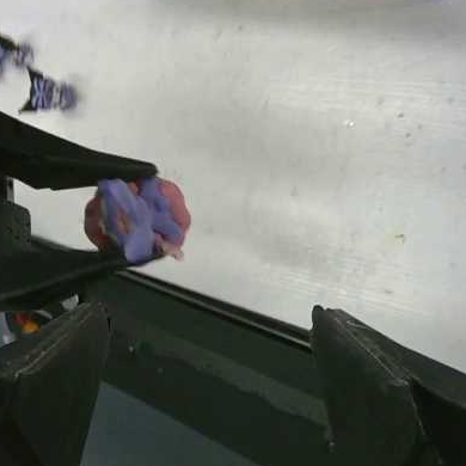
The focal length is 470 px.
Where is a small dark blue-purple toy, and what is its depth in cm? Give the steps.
Pixel: (49, 94)
Edge pixels: (30, 90), (76, 99)
Span in the image = sqrt((76 - 30)**2 + (99 - 90)**2) = 47 px
Actual span ~ 5.8 cm
Depth = focal length * actual span / span in the image = 470 * 5.8 / 47 = 58.0 cm
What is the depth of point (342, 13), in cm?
40.9
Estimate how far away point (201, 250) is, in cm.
49.9
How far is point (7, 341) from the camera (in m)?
0.667
